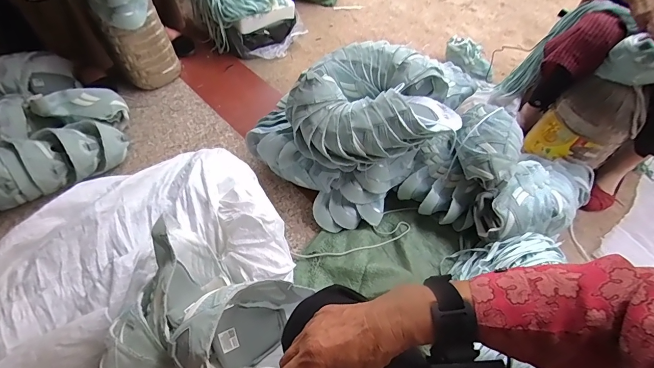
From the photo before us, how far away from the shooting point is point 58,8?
102.6cm

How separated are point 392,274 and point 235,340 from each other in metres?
0.410

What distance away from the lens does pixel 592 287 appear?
11.10 inches

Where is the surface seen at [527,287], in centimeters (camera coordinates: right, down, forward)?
(17.0, 8.8, 29.4)

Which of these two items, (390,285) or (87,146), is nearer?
(390,285)

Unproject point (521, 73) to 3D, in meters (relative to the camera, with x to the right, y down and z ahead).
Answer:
(0.689, -0.393, 1.225)

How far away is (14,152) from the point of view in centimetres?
89.6

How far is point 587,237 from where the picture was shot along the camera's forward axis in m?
1.013

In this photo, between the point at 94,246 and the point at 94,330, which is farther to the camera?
the point at 94,246

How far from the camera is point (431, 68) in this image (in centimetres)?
90.5

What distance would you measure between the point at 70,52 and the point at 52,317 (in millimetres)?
1036

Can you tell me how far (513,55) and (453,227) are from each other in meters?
1.141

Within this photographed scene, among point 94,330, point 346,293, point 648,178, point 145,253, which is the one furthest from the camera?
point 648,178

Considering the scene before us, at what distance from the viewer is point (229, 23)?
51.45 inches

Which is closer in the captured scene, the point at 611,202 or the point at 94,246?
the point at 94,246

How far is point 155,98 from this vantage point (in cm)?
123.0

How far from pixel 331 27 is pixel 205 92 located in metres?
0.770

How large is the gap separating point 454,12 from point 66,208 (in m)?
2.141

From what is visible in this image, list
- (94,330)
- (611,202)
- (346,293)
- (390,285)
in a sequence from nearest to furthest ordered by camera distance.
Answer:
(346,293) < (94,330) < (390,285) < (611,202)

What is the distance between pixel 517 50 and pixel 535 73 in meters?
0.537

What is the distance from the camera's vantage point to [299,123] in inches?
32.84

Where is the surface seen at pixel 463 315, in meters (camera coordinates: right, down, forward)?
(0.116, 0.112, 0.294)

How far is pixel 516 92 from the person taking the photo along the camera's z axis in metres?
1.255
